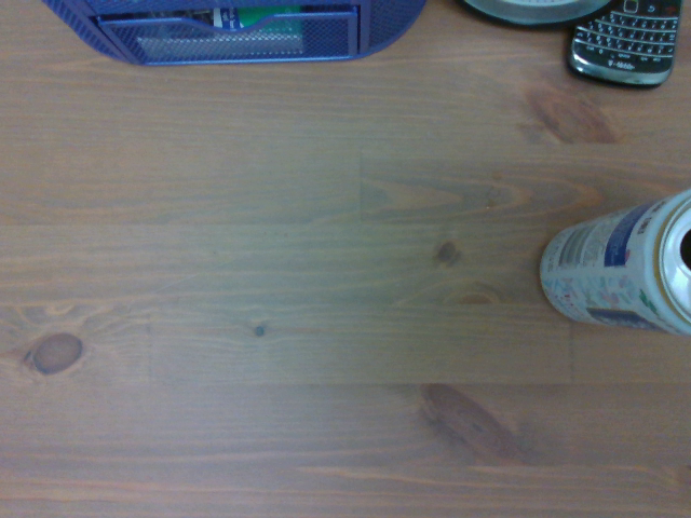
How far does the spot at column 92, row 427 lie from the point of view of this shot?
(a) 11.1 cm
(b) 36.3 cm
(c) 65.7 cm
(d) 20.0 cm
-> (b) 36.3 cm
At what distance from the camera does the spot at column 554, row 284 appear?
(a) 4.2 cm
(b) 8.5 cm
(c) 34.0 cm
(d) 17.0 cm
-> (c) 34.0 cm
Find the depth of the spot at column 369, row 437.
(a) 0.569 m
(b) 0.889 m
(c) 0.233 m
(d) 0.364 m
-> (d) 0.364 m
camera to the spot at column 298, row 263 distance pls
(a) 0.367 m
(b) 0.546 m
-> (a) 0.367 m
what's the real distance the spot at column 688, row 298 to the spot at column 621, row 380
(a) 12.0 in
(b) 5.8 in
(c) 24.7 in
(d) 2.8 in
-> (b) 5.8 in
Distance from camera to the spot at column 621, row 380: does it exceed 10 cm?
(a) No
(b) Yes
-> (b) Yes
